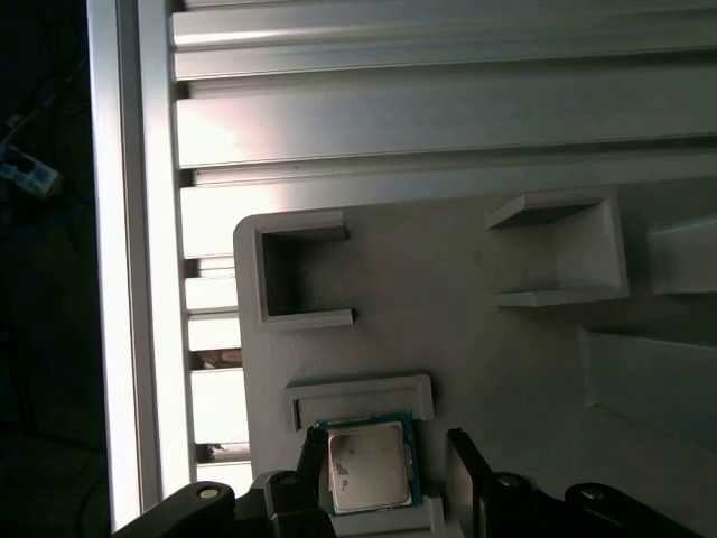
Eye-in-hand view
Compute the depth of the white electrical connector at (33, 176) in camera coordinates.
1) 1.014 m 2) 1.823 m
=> 1
